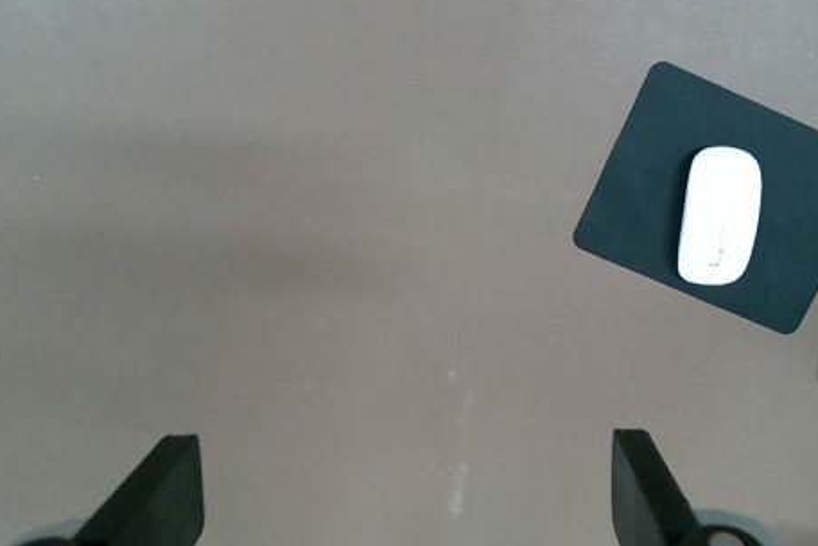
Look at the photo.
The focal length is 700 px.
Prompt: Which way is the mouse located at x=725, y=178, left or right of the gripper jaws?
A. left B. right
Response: B

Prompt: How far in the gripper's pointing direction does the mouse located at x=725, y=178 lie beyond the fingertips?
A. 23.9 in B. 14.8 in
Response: B

